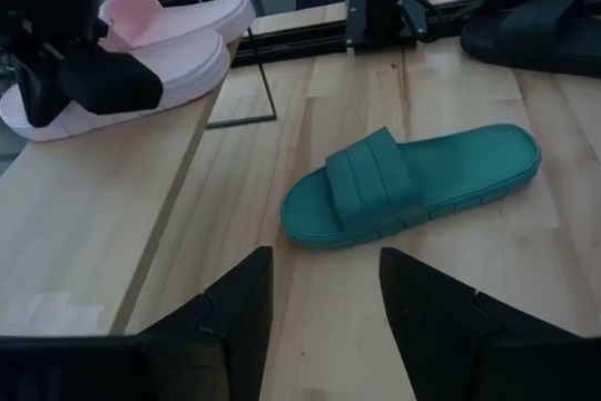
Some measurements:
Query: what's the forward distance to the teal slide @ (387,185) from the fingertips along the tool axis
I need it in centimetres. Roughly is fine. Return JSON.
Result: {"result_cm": 22}
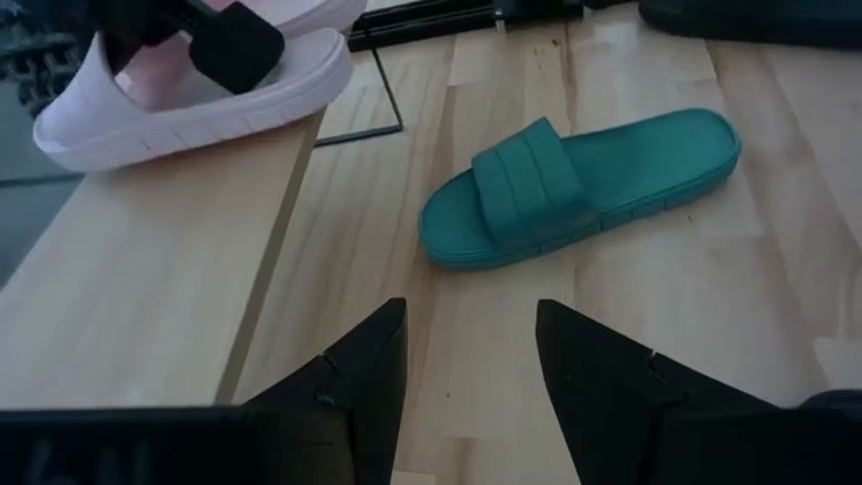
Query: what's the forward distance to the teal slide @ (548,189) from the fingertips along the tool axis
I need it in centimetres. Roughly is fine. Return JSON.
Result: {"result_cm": 22}
